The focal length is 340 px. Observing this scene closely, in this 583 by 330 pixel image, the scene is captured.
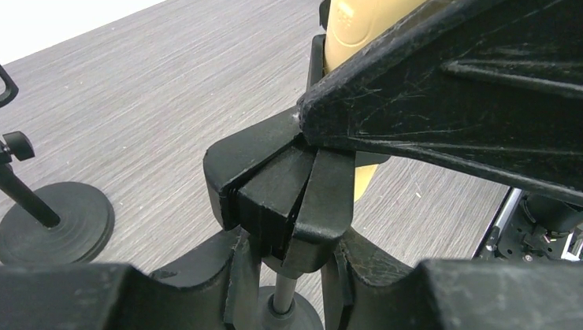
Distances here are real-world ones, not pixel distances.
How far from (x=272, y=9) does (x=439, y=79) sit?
2.304 ft

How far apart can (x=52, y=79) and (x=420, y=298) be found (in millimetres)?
631

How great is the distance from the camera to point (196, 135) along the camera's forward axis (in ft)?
1.59

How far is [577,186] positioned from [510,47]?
0.112 feet

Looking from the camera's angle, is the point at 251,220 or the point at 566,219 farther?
the point at 566,219

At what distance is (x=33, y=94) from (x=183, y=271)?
0.57 m

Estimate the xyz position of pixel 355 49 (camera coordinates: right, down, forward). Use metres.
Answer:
(0.017, -0.031, 0.090)

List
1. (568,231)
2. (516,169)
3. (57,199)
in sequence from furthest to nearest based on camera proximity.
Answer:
(568,231), (57,199), (516,169)

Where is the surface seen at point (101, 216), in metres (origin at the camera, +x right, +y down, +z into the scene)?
(-0.214, 0.058, 0.382)

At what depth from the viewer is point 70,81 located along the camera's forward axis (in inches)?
20.56

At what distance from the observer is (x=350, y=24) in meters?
0.09

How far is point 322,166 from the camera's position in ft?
0.28

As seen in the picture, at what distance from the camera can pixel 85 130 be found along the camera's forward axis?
1.542 feet

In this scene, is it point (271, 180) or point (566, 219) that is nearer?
point (271, 180)

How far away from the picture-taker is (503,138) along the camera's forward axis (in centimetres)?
7.5

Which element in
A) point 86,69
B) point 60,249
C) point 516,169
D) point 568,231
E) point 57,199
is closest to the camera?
point 516,169

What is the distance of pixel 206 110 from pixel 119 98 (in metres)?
0.13

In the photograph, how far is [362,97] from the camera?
7.6cm

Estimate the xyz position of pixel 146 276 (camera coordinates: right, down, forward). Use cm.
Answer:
(-1.7, 1.3, 3.9)

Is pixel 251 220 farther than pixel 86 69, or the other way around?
pixel 86 69

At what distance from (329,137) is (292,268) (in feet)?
0.12

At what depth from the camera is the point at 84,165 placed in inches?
17.23

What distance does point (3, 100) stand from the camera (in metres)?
0.25
